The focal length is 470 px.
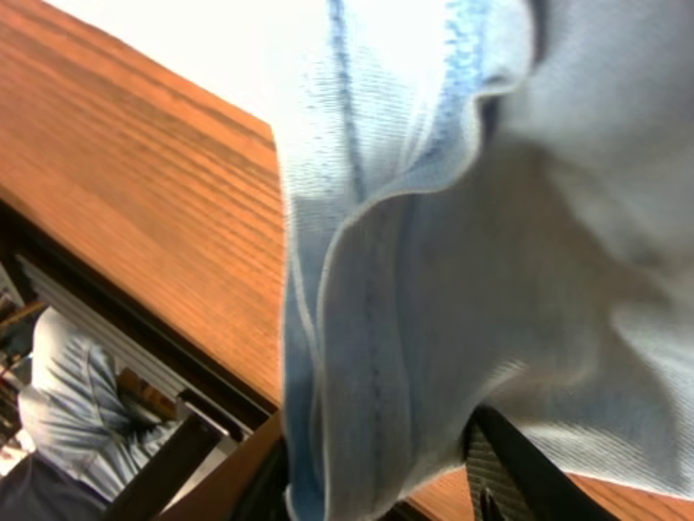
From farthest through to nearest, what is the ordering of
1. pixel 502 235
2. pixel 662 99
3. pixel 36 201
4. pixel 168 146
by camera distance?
1. pixel 36 201
2. pixel 168 146
3. pixel 502 235
4. pixel 662 99

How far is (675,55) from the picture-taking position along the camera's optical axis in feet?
0.217

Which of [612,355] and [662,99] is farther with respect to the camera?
[612,355]

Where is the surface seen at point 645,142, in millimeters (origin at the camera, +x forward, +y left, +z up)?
(75, -51, 20)

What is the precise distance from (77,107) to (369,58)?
14.6 cm

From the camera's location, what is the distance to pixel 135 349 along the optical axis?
11.65 inches

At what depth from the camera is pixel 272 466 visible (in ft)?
0.234

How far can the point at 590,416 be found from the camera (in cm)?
11.0

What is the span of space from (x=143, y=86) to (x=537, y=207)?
0.419 ft

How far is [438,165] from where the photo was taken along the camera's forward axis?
9.0 centimetres

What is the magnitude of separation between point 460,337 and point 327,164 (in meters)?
0.046

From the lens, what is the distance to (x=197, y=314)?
255mm

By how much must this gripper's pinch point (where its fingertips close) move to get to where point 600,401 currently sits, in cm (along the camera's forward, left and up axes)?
(1.3, -5.3, 0.0)

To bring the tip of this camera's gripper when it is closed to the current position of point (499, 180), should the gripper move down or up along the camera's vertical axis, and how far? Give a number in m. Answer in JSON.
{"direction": "up", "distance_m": 0.050}

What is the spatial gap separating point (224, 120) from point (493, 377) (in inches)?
4.09

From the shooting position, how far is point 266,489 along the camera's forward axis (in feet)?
0.228

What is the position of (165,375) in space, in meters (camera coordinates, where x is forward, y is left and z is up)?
(0.293, 0.109, -0.070)

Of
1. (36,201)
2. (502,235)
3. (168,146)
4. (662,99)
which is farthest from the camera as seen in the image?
(36,201)

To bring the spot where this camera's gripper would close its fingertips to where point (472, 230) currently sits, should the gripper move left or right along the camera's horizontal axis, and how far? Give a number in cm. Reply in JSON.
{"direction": "right", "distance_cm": 1.8}

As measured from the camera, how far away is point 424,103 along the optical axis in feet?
0.282

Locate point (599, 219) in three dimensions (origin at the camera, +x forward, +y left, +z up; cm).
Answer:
(8.8, -4.9, 0.8)

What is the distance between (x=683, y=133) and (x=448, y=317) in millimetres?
53

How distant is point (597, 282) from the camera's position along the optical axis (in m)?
0.095

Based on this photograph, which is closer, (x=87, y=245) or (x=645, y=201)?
(x=645, y=201)

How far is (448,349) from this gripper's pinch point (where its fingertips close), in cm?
2.1

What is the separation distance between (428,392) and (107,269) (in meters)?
0.250

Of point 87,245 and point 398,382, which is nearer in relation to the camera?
point 398,382
